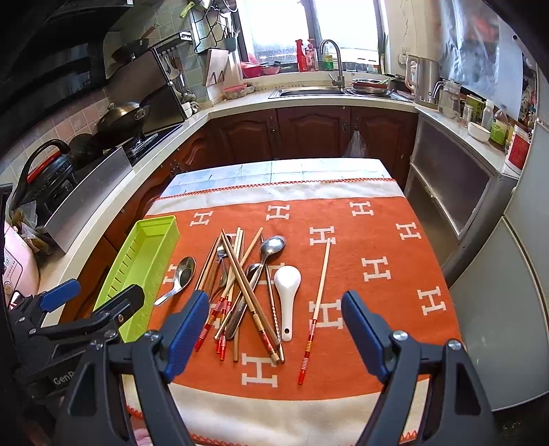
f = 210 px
distant one of the point at (259, 255), the point at (165, 74): The point at (165, 74).
camera-to-point at (264, 310) distance: 29.0 cm.
sensor-to-point at (428, 225) distance: 83.1 cm.
closer one (the point at (242, 89), the point at (328, 361)): The point at (328, 361).
depth of the point at (158, 108): 79.6 cm.
